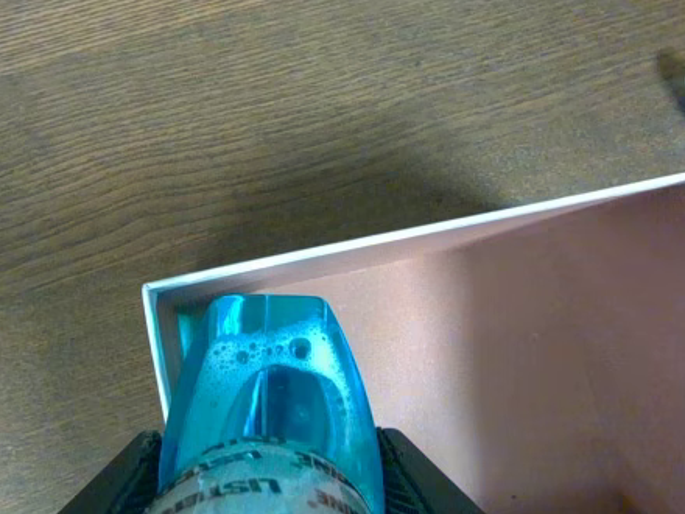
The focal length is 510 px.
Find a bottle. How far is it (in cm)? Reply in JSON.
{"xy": [271, 489], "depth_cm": 6.6}
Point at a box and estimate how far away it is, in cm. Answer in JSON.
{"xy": [556, 323], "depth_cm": 25.0}
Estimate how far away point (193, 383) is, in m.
0.086
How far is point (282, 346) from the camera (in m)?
0.088
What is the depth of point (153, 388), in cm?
23.1
